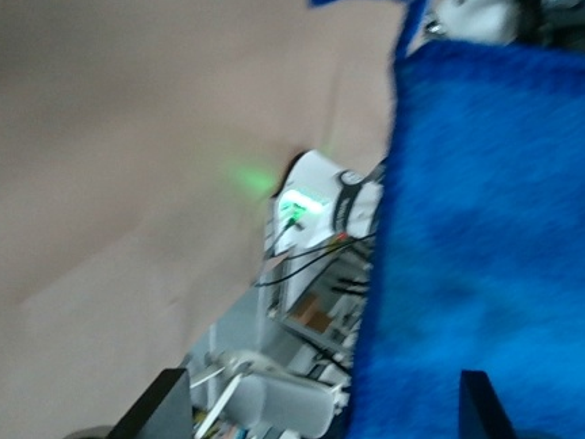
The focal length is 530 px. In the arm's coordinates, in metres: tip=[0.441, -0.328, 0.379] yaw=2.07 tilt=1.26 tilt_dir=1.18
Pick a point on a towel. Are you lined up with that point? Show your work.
Towel: pixel (584, 244)
Going straight down, the gripper lands: left of the image
Offset right in the image ≈ 0.077 m
Offset up in the image ≈ 0.023 m
Image right, in the arm's axes = (cos(yaw), sin(yaw)) = (cos(2.07), sin(2.07)) = (-0.479, 0.878)
Image up, in the arm's axes = (-sin(yaw), cos(yaw)) = (-0.878, -0.479)
Move = offset right * image right + offset up * image up = 0.077 * (-0.479, 0.878) + 0.023 * (-0.878, -0.479) = (-0.057, 0.057) m
Goal = tip + move = (0.441, -0.328) + (-0.057, 0.057) = (0.384, -0.271) m
Distance to move = sqrt((-0.057)^2 + 0.057^2) = 0.081 m
Lined up (within 0.02 m)? 0.081 >= 0.02, so no
